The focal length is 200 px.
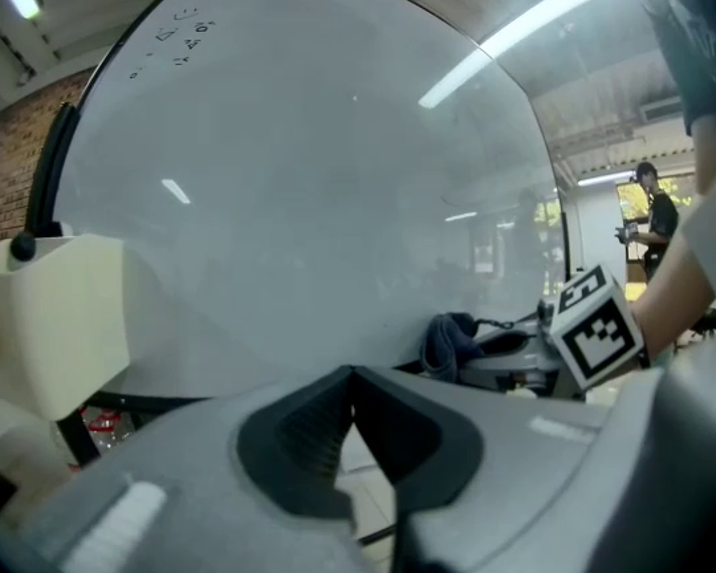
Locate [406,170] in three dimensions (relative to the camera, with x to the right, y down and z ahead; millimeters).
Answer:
(71, -163, 254)

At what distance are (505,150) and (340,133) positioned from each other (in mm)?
453

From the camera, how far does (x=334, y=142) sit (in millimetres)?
205

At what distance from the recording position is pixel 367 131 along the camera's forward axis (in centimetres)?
22.1

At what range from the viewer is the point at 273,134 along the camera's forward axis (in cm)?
17.3

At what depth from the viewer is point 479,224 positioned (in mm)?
339

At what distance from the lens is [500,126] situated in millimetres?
363

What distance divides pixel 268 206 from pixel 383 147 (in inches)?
6.84

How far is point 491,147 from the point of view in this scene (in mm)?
345

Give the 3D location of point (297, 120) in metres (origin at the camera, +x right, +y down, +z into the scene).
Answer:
(-0.068, -0.194, 0.181)

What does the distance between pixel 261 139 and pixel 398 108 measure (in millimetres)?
215

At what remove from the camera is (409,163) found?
0.26 m

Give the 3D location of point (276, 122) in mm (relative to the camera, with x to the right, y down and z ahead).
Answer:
(-90, -183, 171)

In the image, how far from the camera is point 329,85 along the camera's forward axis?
7.44 inches

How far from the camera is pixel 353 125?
0.21 metres

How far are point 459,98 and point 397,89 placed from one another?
181 millimetres

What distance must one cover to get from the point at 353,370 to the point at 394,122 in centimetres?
31.9
